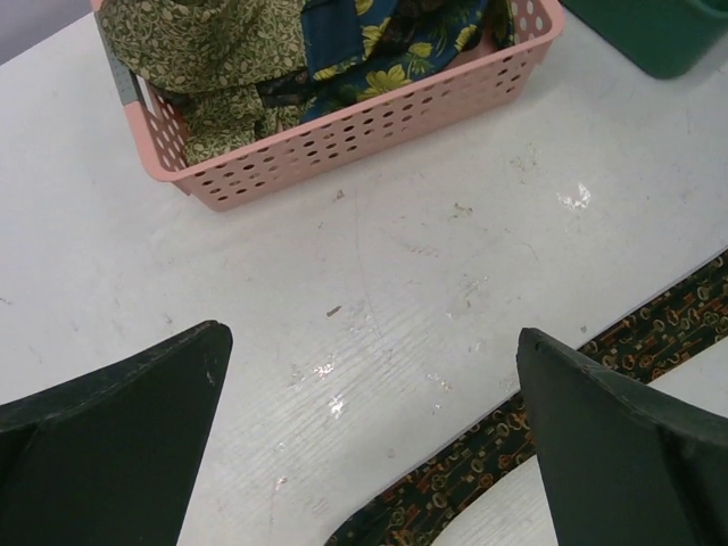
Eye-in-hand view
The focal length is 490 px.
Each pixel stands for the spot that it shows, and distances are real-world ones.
point-to-point distance the spot at (436, 281)–the spot at (660, 199): 19.0 cm
the spot at (640, 224) → the spot at (520, 242) length: 9.6 cm
the spot at (660, 199) distance from lens: 37.5 cm
the spot at (520, 242) camera depth: 37.4 cm
lens-to-spot at (643, 320) distance: 35.3 cm
the spot at (640, 224)-the spot at (156, 350) closer to camera: the spot at (156, 350)
